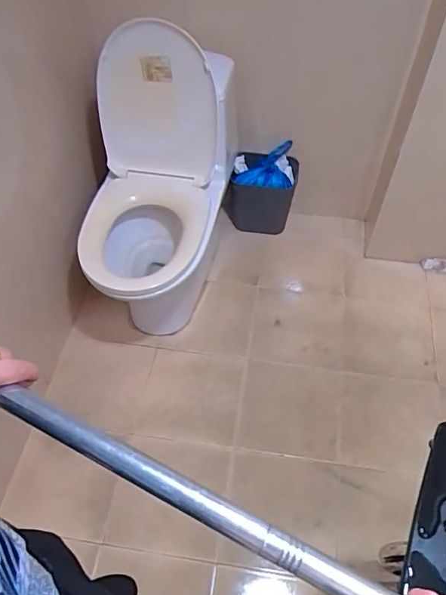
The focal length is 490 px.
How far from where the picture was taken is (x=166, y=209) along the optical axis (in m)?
1.547

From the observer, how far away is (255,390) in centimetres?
154.6

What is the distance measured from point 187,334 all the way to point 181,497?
128.0 centimetres

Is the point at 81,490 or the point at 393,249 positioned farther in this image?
the point at 393,249

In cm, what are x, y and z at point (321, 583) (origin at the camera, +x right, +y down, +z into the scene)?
(7.4, 21.4, 35.9)

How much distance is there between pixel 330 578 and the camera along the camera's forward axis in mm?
357

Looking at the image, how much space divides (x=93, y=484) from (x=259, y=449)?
0.470 meters

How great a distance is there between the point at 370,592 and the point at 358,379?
1.237 meters

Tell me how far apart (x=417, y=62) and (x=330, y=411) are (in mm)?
1212

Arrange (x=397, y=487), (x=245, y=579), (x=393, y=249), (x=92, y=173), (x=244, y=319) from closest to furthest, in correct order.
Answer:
(x=245, y=579)
(x=397, y=487)
(x=92, y=173)
(x=244, y=319)
(x=393, y=249)

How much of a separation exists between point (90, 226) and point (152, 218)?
0.645ft

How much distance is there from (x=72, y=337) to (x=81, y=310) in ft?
0.312

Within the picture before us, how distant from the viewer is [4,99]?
4.145 ft

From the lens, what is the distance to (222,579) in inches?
46.91

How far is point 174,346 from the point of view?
5.361 feet

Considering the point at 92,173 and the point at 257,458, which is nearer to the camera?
the point at 257,458

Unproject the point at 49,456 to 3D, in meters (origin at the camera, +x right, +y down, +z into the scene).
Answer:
(-0.482, 0.441, 1.352)

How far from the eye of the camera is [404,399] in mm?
1507

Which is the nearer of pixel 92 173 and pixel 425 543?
pixel 425 543

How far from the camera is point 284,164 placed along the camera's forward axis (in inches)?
75.46

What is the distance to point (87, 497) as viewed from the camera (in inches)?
51.19

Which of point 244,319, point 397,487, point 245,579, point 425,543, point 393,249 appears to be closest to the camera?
point 425,543

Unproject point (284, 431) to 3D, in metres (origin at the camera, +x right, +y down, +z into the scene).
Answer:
(0.185, 0.400, 1.446)
